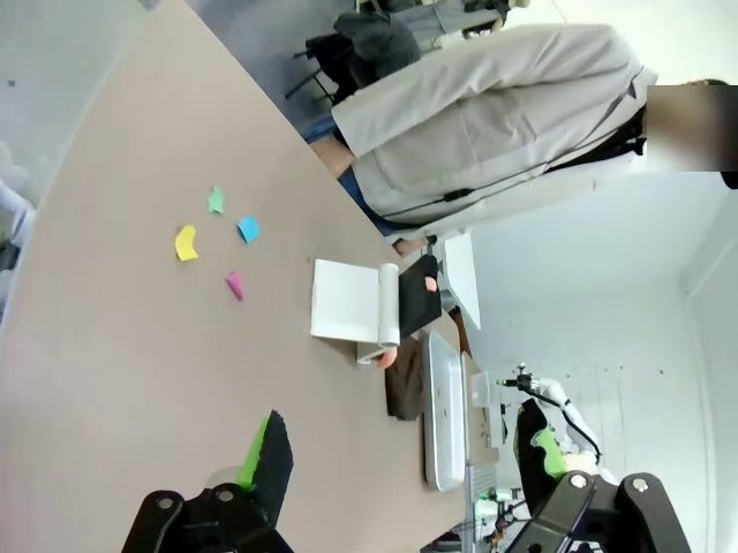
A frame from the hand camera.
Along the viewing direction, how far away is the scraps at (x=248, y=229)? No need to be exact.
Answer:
41 cm
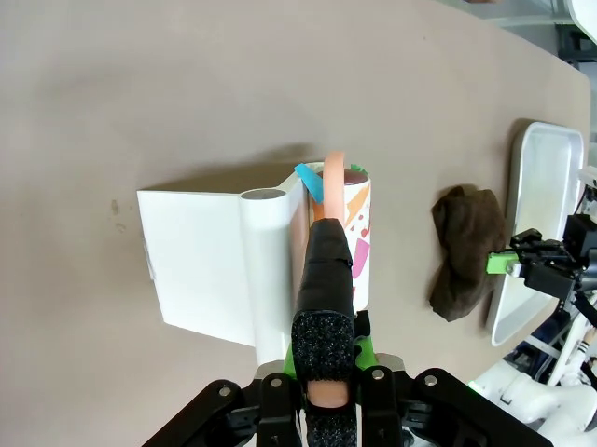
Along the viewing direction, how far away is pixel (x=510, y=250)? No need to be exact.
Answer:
33 cm
